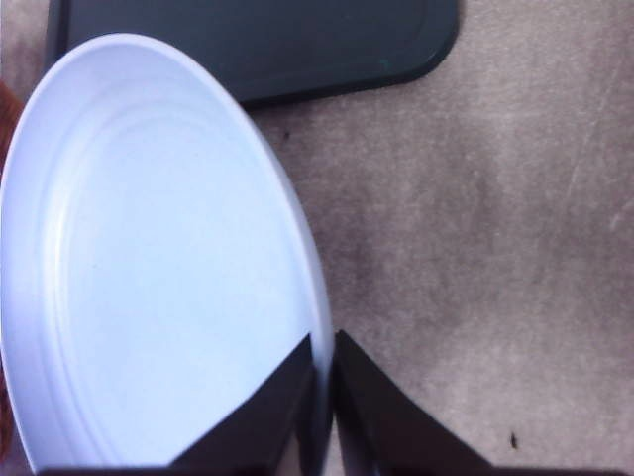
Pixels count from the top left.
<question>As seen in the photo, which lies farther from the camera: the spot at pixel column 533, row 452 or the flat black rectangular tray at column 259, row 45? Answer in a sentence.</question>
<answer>In this photo, of the spot at pixel column 533, row 452 and the flat black rectangular tray at column 259, row 45, the more distant one is the flat black rectangular tray at column 259, row 45.</answer>
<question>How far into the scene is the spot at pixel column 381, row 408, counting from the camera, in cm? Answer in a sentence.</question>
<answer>Looking through the camera, the spot at pixel column 381, row 408 is about 8.2cm away.</answer>
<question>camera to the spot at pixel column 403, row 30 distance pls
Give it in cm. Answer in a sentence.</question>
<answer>From the viewpoint of this photo, the spot at pixel column 403, row 30 is 19.9cm away.</answer>
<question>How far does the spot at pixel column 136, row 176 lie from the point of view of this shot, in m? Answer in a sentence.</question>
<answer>In camera coordinates, the spot at pixel column 136, row 176 has a depth of 0.174m.</answer>
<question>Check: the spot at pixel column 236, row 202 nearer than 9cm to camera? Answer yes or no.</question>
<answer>No.</answer>
